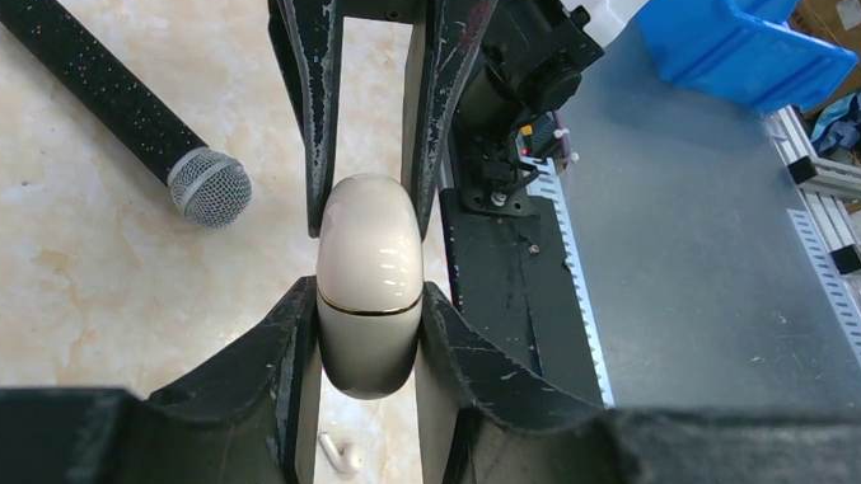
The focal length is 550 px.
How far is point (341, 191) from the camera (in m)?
0.128
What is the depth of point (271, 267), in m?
0.386
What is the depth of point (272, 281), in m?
0.381
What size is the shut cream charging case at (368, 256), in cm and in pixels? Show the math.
True span ~ 5.1 cm
Endpoints: (364, 174), (376, 398)
Apparent span = sqrt((376 - 364)**2 + (398 - 174)**2) = 224 px
